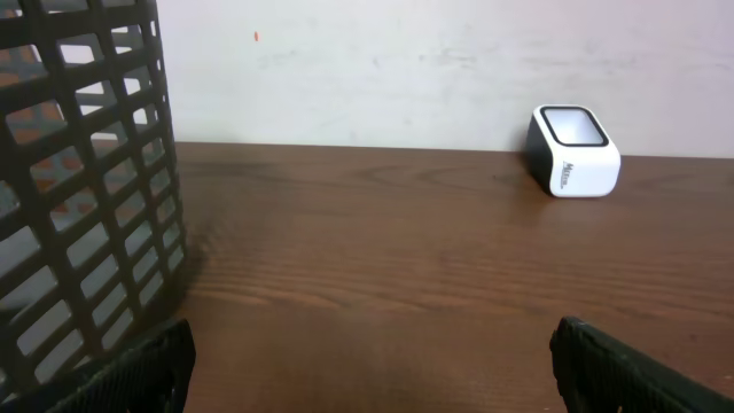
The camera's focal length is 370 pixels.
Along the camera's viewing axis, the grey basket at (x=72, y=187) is 7 inches out.
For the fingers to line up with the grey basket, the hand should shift 6 inches to the left.
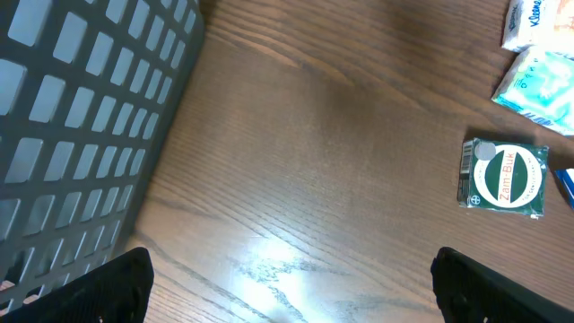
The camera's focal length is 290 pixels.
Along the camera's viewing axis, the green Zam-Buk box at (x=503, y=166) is 10 inches out.
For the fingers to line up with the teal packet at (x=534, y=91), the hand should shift 9 inches to the right.
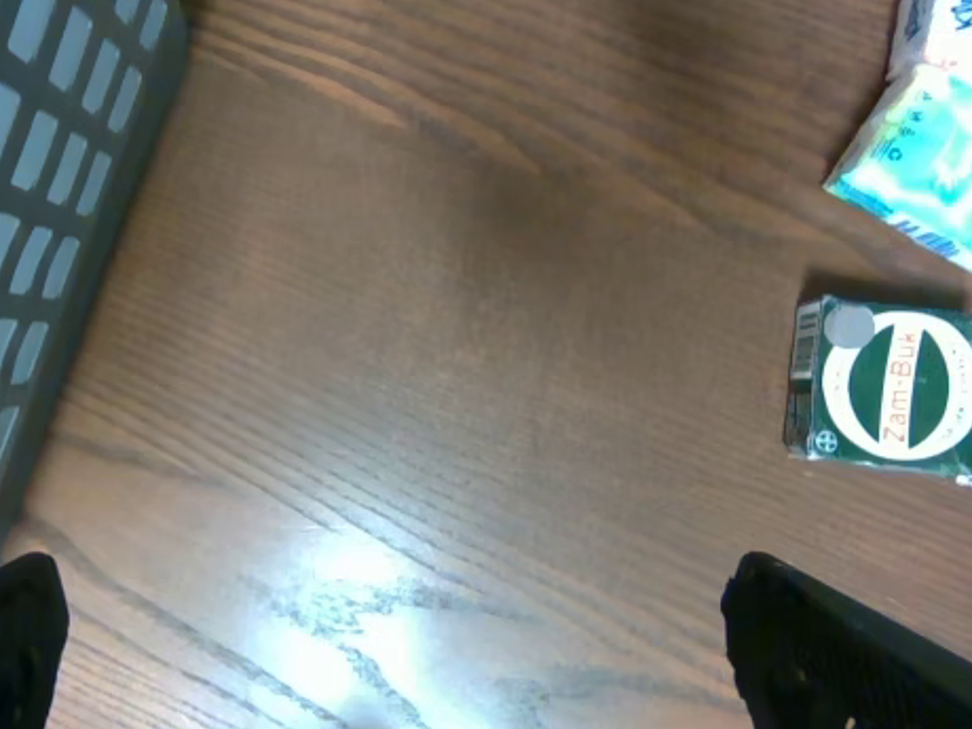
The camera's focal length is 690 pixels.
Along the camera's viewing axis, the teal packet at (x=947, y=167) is 10 inches out.
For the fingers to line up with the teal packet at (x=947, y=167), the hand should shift 8 inches to the right.
